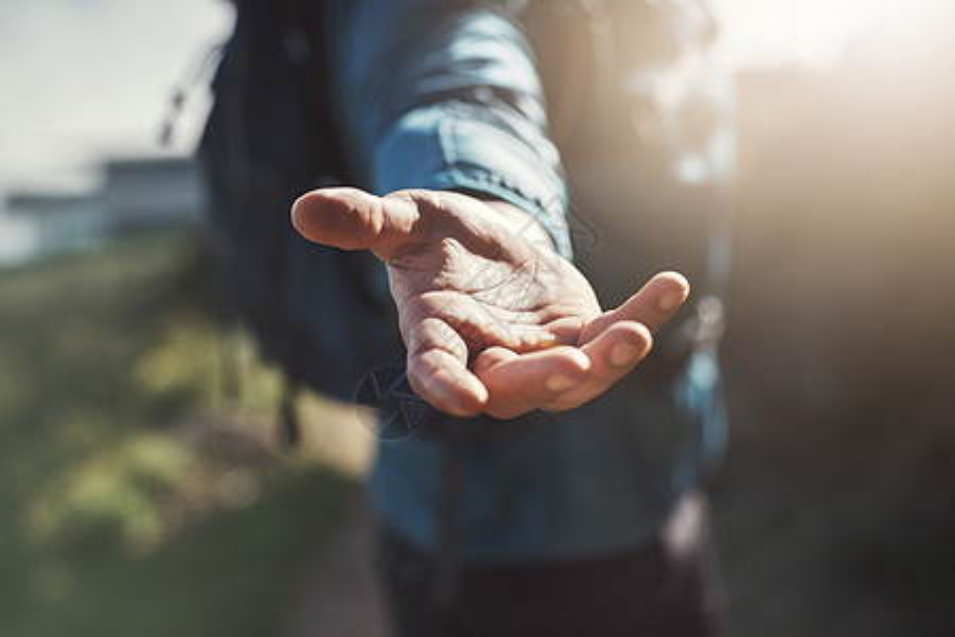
In this photo, of the surface at (406, 60) and the shirt cuff, the more distant one is the surface at (406, 60).
Between the shirt cuff at (476, 162) and the surface at (406, 60), the distance is 12.2 cm.
The estimated distance from the surface at (465, 181) to the surface at (423, 132) is 4.5 cm.
From the lens, the surface at (465, 181) is about 54.4 cm away.
The image puts the surface at (423, 132) at a depth of 56.9 cm.
The camera is separated from the surface at (487, 88) by 59.7 cm.
